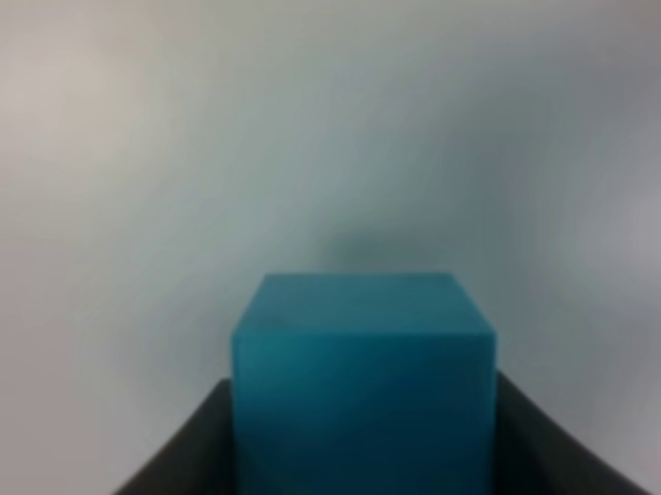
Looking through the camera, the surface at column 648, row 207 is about 21.2 centimetres away.
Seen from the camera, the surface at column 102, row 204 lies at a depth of 18.4 centimetres.
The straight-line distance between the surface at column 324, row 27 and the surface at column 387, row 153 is 4.1 centimetres.
